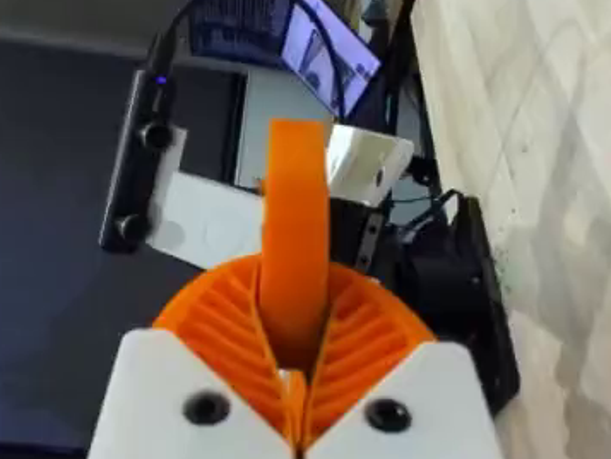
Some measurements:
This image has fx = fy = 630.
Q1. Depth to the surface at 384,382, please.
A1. Approximately 0.119 m

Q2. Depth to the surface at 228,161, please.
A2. Approximately 2.846 m

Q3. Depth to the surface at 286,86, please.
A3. Approximately 3.136 m

